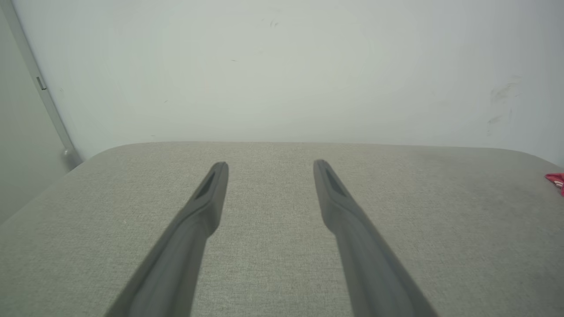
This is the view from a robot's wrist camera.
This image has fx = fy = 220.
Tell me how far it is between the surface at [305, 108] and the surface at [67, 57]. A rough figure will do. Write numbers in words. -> sixty-eight centimetres
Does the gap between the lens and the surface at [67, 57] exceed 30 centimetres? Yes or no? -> yes
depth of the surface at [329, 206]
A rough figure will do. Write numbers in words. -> eight centimetres
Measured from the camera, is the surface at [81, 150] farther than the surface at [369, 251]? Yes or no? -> yes
